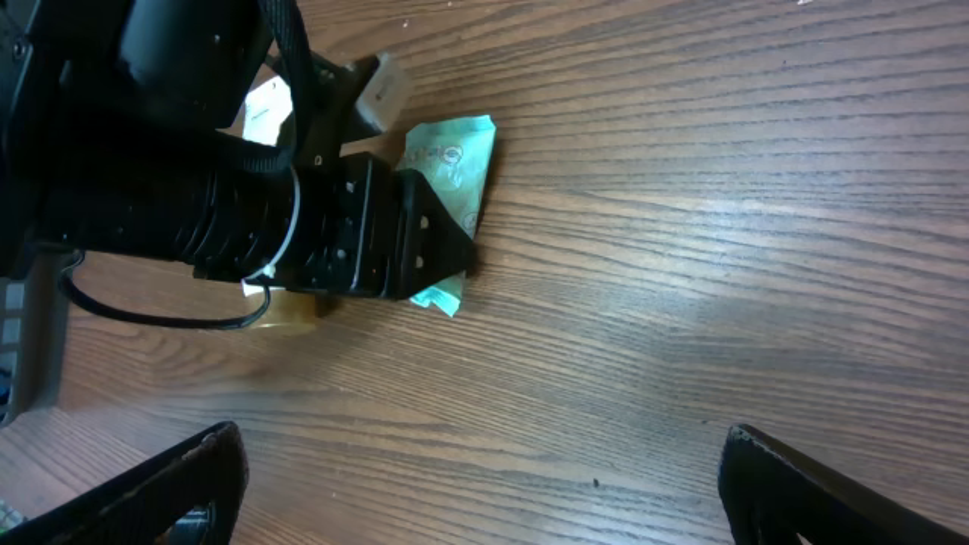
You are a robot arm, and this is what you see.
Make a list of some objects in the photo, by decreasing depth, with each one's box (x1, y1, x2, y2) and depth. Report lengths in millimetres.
1. gray plastic tray: [0, 254, 70, 427], 527 mm
2. light green packet: [398, 115, 497, 316], 316 mm

